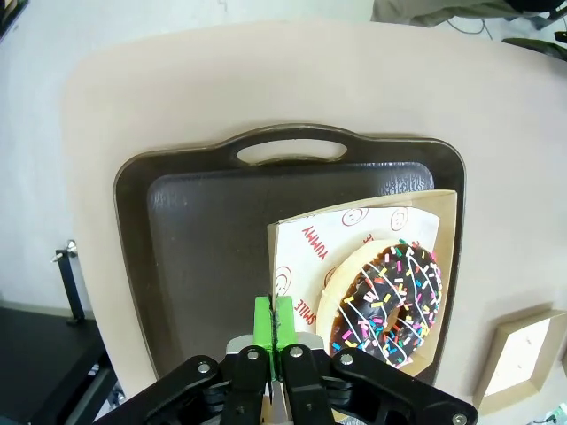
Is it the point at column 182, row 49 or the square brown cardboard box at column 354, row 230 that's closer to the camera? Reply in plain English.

The point at column 182, row 49 and the square brown cardboard box at column 354, row 230 differ in depth, and the closer of them is the square brown cardboard box at column 354, row 230.

